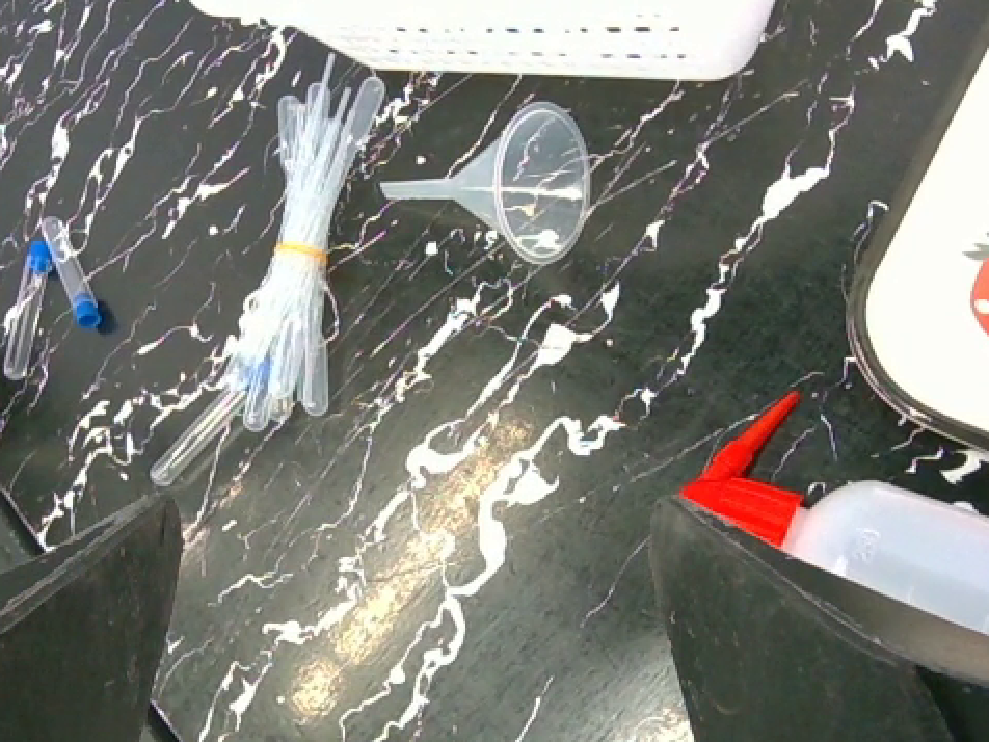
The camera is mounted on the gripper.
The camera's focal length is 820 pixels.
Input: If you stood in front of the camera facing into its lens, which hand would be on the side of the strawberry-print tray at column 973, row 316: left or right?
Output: left
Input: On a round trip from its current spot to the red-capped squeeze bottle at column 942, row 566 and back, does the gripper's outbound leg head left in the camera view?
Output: no
